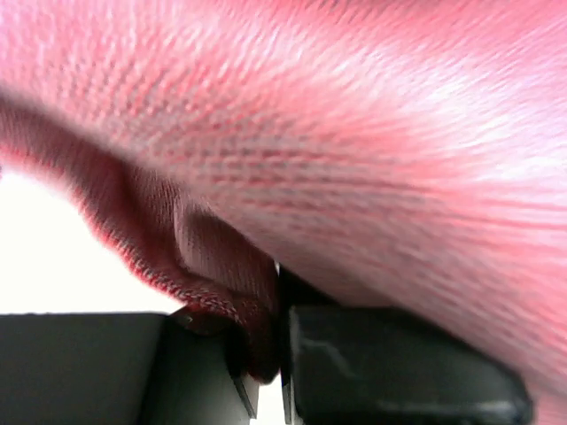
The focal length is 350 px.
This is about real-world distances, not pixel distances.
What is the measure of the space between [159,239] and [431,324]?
2.35 inches

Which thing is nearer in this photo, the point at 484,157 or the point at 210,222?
the point at 484,157

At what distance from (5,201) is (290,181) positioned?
0.20 metres

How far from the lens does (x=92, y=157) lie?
6.8cm

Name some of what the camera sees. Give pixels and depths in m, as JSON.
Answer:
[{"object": "red cloth", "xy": [337, 150], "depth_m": 0.051}]

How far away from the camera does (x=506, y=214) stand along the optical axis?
0.155ft

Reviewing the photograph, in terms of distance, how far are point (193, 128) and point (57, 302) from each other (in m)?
0.19

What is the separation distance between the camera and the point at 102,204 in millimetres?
71

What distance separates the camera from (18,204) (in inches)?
7.38

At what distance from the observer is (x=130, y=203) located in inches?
2.90

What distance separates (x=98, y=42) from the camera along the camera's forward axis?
52mm

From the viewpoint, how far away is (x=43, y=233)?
19.1 cm

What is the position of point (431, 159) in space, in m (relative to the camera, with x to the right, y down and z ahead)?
(0.021, -0.008, 0.049)

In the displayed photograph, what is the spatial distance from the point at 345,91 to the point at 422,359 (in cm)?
3.6

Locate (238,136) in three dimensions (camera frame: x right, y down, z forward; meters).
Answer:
(-0.007, -0.013, 0.054)

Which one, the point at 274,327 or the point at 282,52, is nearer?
the point at 282,52

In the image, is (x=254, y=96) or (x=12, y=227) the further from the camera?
(x=12, y=227)

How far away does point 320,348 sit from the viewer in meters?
0.03
